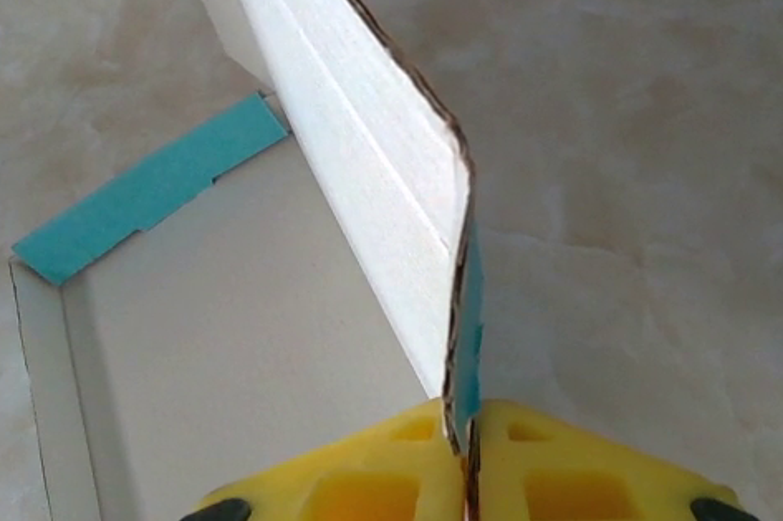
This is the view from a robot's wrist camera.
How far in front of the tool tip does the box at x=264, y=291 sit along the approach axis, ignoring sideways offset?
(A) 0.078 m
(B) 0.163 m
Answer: (B)
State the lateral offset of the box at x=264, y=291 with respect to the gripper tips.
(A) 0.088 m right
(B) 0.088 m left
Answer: (B)
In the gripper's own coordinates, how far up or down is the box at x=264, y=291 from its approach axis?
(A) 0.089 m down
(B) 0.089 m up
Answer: (A)
